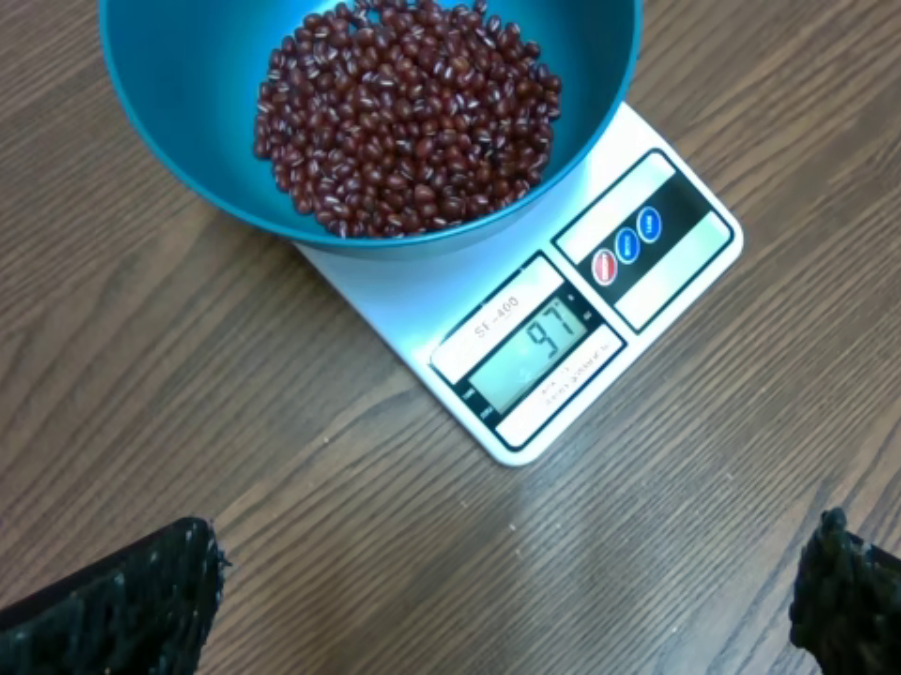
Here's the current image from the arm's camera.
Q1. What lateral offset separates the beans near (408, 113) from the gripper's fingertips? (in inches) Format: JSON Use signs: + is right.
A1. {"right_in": -1.7}

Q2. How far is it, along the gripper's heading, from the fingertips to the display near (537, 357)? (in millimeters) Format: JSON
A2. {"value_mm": 156}

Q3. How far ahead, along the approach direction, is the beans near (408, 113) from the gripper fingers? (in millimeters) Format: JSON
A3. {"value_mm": 181}

